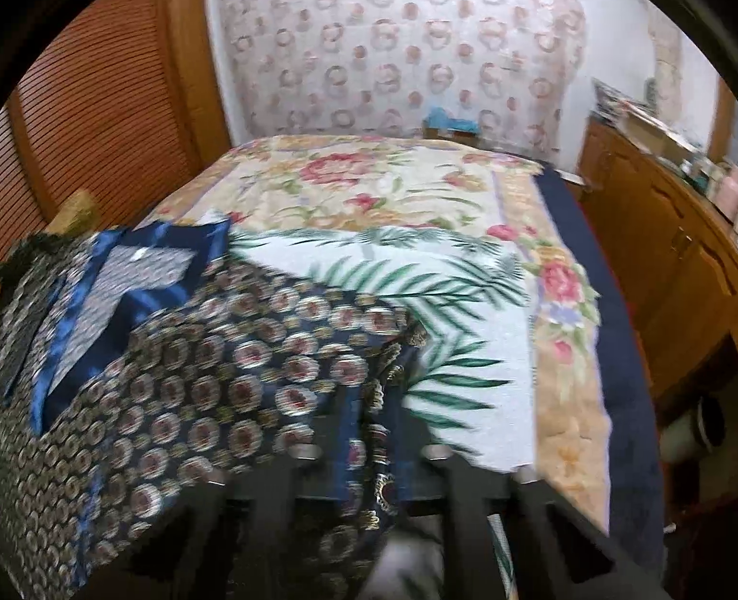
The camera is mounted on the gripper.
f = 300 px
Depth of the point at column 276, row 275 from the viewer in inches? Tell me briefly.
7.3 inches, roughly.
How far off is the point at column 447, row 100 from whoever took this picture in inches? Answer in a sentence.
The depth is 56.6 inches.
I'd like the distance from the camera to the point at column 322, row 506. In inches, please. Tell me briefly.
2.4 inches from the camera.
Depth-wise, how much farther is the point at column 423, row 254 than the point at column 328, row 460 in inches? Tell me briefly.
4.9 inches, approximately.
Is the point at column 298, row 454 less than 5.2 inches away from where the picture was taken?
Yes.
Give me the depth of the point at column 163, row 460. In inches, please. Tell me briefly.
Around 4.0 inches.
